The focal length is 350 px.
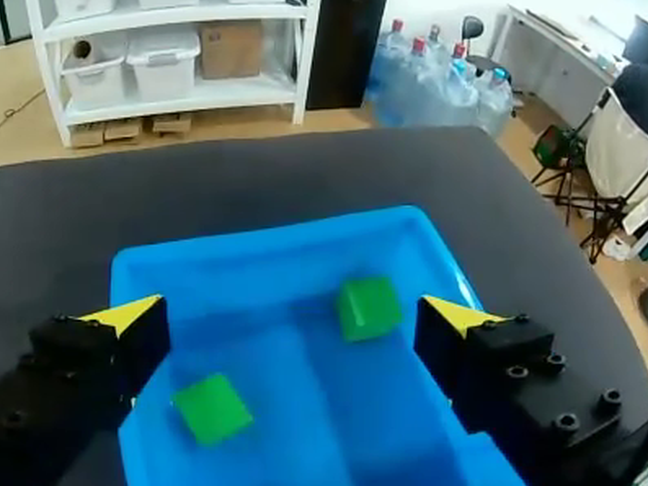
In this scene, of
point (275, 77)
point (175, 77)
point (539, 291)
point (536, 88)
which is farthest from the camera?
point (536, 88)

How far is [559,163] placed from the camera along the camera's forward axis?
1548 millimetres

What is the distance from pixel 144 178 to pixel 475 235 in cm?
29.8

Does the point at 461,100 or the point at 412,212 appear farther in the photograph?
the point at 461,100

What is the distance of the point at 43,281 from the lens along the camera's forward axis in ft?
0.63

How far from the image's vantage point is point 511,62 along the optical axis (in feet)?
6.38

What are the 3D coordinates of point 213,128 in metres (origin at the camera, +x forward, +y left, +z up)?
(1.419, 0.495, 0.503)

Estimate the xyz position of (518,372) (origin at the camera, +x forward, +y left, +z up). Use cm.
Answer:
(7.0, -4.6, -3.3)

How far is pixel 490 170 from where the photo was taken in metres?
0.36

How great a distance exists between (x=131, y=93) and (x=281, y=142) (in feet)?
4.15

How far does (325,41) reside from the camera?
1.32 m

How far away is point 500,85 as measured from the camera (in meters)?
1.25

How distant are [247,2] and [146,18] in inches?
15.42

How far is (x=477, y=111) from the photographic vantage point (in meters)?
1.31

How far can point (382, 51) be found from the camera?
1.45 meters

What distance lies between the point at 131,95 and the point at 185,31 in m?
0.36

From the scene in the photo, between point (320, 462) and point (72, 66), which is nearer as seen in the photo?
point (320, 462)

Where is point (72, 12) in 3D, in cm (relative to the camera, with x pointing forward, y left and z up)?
(80.5, 94.2, 81.1)

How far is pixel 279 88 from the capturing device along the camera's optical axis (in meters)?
1.43

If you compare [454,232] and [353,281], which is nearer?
[353,281]

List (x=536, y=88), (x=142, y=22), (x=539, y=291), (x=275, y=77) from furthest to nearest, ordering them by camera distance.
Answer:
(x=536, y=88)
(x=275, y=77)
(x=142, y=22)
(x=539, y=291)

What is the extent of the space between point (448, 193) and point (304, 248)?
20.0 centimetres

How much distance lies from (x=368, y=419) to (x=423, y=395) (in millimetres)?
39
